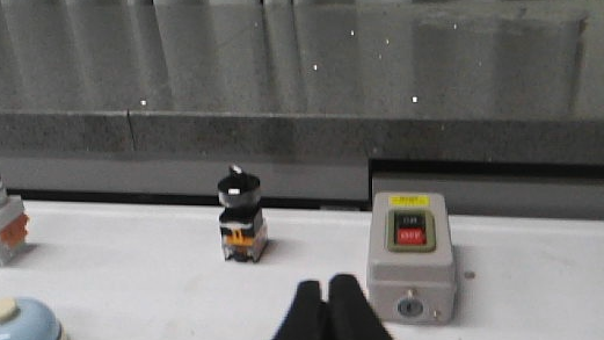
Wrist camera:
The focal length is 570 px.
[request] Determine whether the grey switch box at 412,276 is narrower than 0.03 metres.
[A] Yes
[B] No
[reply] [B]
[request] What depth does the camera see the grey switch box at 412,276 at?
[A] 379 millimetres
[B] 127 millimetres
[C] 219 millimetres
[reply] [A]
